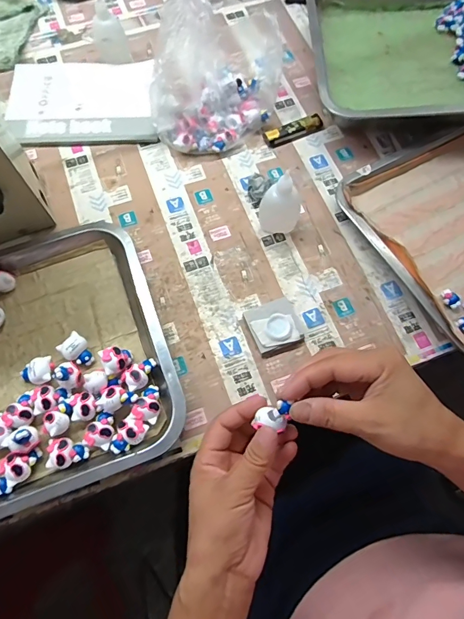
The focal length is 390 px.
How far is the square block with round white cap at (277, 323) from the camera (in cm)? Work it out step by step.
Edge pixels: (265, 303), (285, 349)
Real size ≈ 5.2 cm
Size in pixels = √((285 - 265)² + (349 - 303)²) = 50 px
Distance from the camera = focal length · real size / size in pixels = 390 · 5.2 / 50 = 40.6 cm
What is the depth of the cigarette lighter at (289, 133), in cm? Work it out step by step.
Edge pixels: (264, 141), (322, 120)
Real size ≈ 8.1 cm
Size in pixels = √((322 - 264)² + (141 - 120)²) = 62 px
Distance from the camera = focal length · real size / size in pixels = 390 · 8.1 / 62 = 51.0 cm
